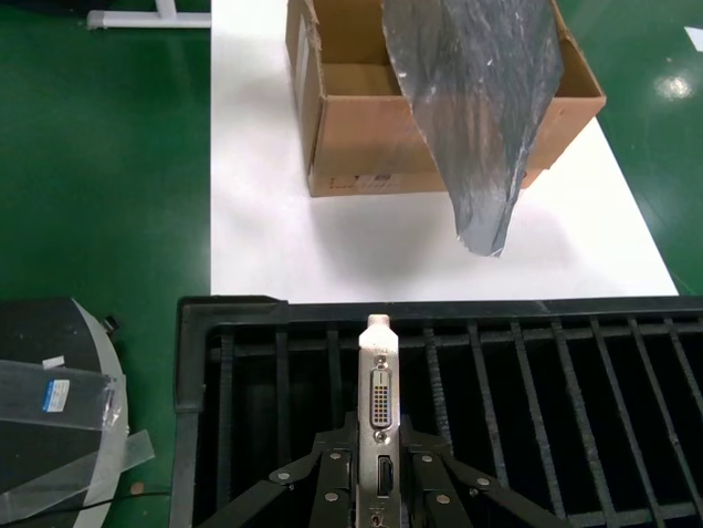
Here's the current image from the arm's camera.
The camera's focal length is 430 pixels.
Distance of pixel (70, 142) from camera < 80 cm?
No
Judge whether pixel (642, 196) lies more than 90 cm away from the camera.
Yes
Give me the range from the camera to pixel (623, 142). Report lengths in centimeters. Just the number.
174.8
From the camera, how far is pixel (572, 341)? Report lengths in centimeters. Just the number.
38.0
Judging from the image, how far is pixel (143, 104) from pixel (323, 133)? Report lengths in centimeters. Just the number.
128.3
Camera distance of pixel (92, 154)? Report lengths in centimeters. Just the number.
133.4
